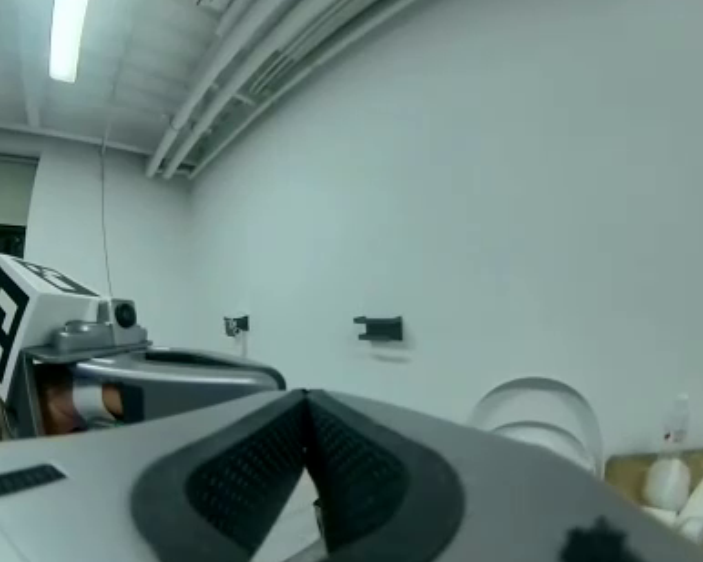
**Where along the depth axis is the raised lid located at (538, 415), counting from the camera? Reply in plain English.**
The range from the camera to the raised lid located at (538, 415) is 23 inches.

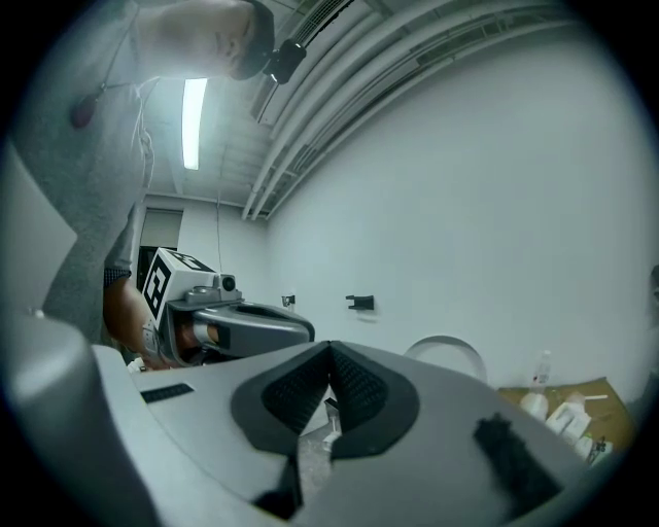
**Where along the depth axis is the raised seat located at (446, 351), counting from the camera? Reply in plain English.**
The range from the camera to the raised seat located at (446, 351) is 17 inches.

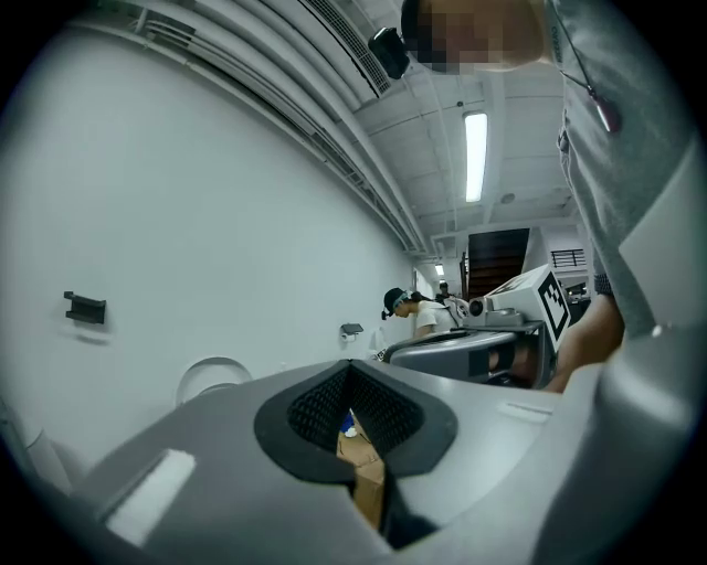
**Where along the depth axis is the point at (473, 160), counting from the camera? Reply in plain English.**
The range from the camera to the point at (473, 160) is 40 inches.

